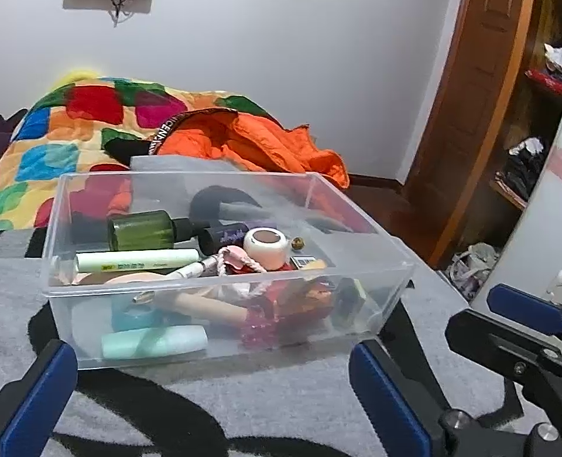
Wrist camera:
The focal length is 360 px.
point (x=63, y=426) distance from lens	0.152 m
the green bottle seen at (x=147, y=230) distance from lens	0.290 m
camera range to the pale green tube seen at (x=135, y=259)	0.270 m
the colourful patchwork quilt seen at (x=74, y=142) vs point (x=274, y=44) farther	point (x=274, y=44)
